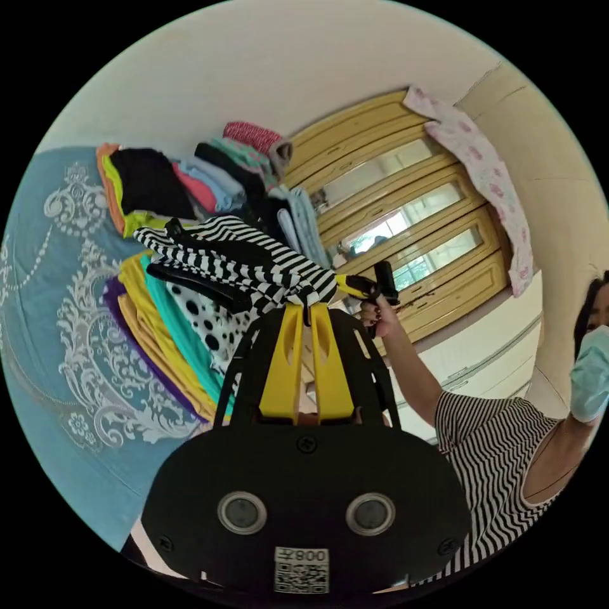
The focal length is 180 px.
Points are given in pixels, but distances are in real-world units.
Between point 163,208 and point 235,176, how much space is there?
1.144ft

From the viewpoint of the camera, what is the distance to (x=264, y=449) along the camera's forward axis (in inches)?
1.75

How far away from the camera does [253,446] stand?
45mm

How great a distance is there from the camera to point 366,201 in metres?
0.96

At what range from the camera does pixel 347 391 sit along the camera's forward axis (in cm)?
6.9

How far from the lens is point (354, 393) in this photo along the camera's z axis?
0.221ft

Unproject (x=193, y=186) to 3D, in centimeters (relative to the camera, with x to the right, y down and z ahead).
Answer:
(-48.3, -51.7, 55.4)

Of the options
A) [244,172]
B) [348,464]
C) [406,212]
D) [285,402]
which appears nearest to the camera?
[348,464]

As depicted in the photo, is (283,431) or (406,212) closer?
(283,431)

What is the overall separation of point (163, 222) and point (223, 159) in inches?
15.41

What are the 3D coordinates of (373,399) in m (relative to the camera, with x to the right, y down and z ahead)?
(0.027, 0.037, 0.065)

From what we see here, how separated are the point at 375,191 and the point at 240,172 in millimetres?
803

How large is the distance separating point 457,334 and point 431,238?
734 millimetres

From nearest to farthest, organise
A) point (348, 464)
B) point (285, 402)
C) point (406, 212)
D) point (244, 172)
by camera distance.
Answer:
point (348, 464), point (285, 402), point (244, 172), point (406, 212)

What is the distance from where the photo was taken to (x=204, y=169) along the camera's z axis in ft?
1.75

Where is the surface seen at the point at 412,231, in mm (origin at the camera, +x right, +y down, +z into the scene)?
(676, -504, 973)

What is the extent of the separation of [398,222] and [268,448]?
1.25 metres

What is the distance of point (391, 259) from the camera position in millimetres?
1084

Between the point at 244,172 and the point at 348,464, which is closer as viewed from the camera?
the point at 348,464

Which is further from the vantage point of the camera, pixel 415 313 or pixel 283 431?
pixel 415 313

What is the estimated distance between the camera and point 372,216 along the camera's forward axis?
99.5 centimetres

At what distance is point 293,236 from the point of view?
54.3cm

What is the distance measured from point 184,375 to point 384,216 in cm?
123.2
